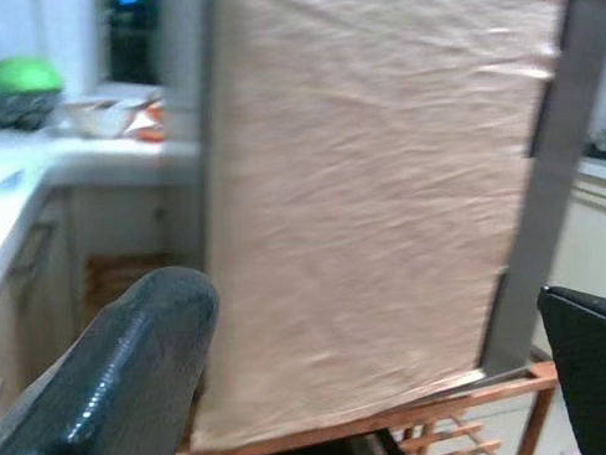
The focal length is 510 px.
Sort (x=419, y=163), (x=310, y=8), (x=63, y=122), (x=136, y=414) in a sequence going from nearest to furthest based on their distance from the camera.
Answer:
(x=136, y=414)
(x=310, y=8)
(x=419, y=163)
(x=63, y=122)

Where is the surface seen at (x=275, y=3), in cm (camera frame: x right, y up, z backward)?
(-1.9, 15.8, -36.0)

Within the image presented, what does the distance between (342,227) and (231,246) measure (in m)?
0.097

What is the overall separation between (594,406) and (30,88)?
1.222 m

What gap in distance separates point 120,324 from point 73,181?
0.868 metres

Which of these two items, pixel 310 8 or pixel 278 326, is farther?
pixel 278 326

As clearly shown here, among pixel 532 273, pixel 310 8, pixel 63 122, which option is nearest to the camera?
pixel 310 8

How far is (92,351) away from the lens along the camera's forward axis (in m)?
0.066

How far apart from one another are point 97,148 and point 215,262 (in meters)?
0.658

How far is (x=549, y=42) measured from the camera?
1.468ft

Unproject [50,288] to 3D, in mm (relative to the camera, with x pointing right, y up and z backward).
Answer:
(-403, -98, -821)

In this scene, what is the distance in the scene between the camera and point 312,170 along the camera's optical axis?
0.410 metres

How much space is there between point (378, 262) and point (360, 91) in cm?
15.5

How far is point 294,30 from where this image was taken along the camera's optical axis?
0.370 m

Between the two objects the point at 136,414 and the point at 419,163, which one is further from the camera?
the point at 419,163

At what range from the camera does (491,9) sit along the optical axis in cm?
41.6

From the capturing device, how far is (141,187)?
89.3cm

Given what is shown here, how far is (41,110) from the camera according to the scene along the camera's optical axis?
3.633 feet

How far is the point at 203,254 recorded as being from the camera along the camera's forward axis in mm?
423

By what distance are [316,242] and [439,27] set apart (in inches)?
7.99

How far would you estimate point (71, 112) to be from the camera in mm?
1042

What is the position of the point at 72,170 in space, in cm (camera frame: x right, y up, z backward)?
(-37.9, 9.4, -85.5)
